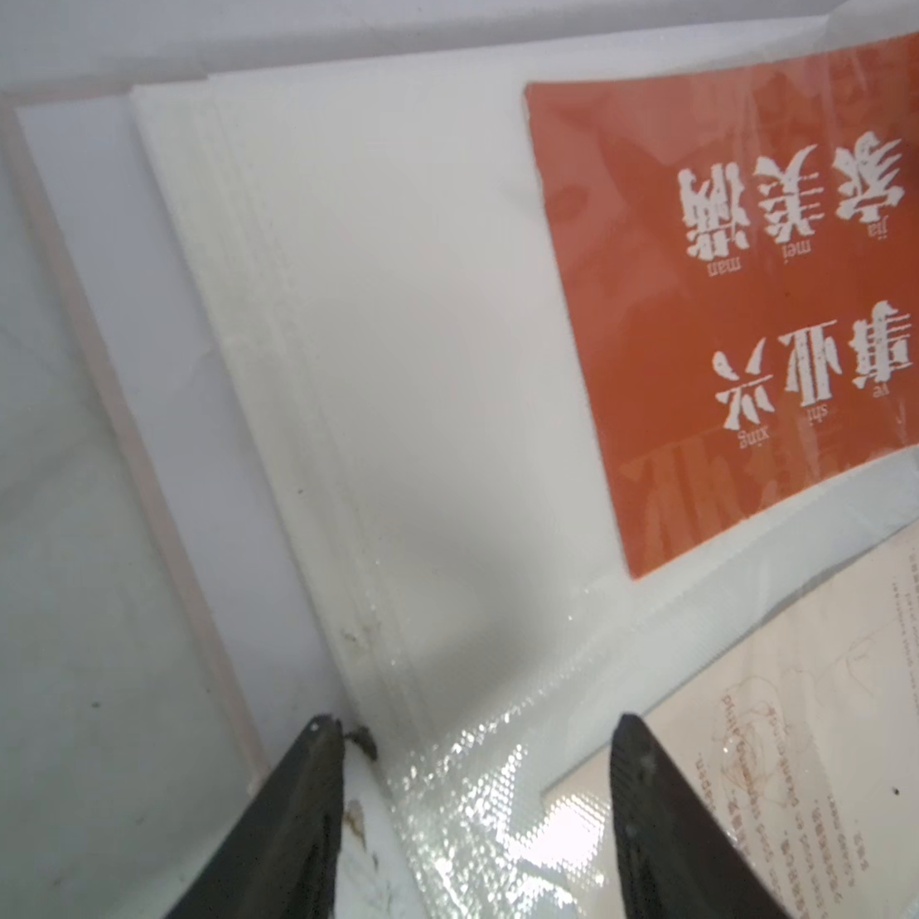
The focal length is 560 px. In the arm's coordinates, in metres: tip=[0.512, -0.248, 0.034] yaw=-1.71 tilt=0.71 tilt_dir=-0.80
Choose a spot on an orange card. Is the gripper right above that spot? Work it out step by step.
Orange card: pixel (799, 271)
Going straight down, the gripper lands at: (438, 720)
Gap right in the image ~ 0.091 m
Gap up in the image ~ 0.086 m
Image right, in the arm's axes = (cos(yaw), sin(yaw)) = (cos(-1.71), sin(-1.71)) = (-0.139, -0.990)
Image up, in the arm's axes = (-sin(yaw), cos(yaw)) = (0.990, -0.139)
Move = gap right * image right + gap up * image up = 0.091 * (-0.139, -0.990) + 0.086 * (0.990, -0.139) = (0.072, -0.102) m
New position = tip + move = (0.512, -0.248) + (0.072, -0.102) = (0.584, -0.350) m
Length of the move = sqrt(0.072**2 + (-0.102)**2) = 0.125 m
Lined up (within 0.02 m)? 0.125 >= 0.02, so no
